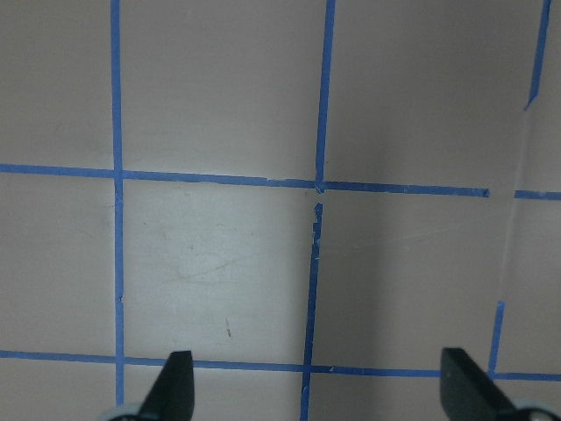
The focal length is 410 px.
Q1. Give me the depth of the point at x=174, y=387.
1) 42.5 inches
2) 10.0 inches
3) 4.8 inches
4) 20.6 inches
A1. 3

Q2. Check whether the distance from the camera to the point at x=119, y=224 exceeds 9 inches.
1) No
2) Yes
A2. 2

Q3. How distant is the point at x=12, y=217 from the point at x=294, y=137?
1) 28.4 inches
2) 13.8 inches
3) 6.8 inches
4) 58.3 inches
A3. 2

Q4. Tell me the distance from the viewpoint to the point at x=294, y=137.
1) 9.6 inches
2) 36.3 inches
3) 5.0 inches
4) 18.7 inches
A4. 4

Q5. What's the range from the camera to the point at x=515, y=257?
1) 19.8 inches
2) 4.7 inches
3) 9.6 inches
4) 40.8 inches
A5. 1

Q6. How long would a straight line from the point at x=234, y=327 to the point at x=3, y=248 be?
1) 11.7 inches
2) 41.7 inches
3) 22.1 inches
4) 6.2 inches
A6. 1

